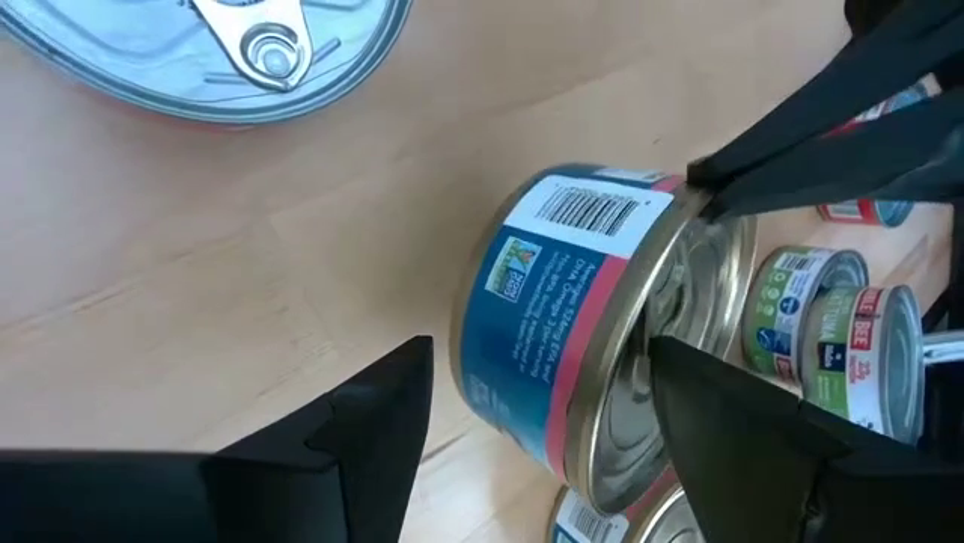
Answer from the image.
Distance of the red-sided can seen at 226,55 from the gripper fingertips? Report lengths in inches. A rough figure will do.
3 in

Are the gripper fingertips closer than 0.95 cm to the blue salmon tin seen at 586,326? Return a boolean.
false

